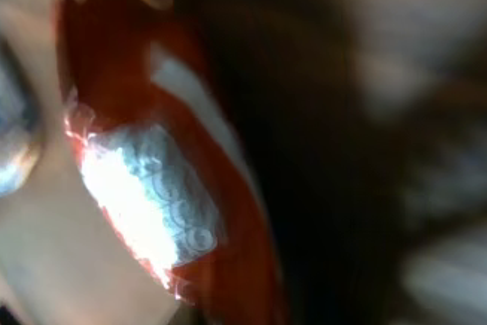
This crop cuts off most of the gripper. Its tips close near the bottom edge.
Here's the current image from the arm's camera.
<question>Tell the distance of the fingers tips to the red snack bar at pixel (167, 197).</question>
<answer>About 0.035 m</answer>
